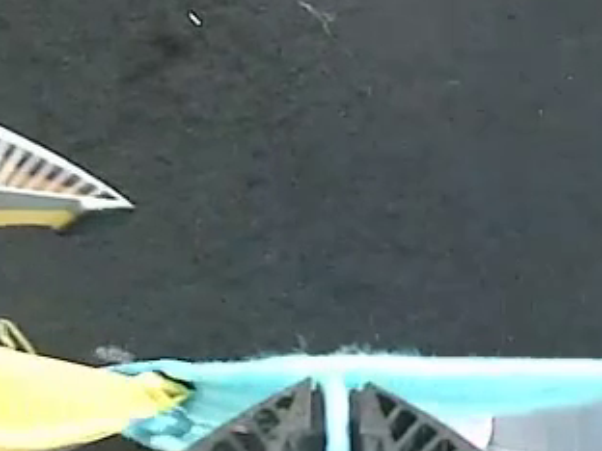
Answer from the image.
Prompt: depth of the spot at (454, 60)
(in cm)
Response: ~46.9 cm

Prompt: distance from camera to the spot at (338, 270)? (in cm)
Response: ~40.2 cm

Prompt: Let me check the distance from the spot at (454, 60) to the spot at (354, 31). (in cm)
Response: ~5.6 cm

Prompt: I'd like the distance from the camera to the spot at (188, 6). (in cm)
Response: ~45.1 cm

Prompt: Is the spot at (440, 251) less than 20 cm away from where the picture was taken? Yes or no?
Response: no

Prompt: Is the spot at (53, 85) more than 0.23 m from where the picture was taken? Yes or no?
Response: yes

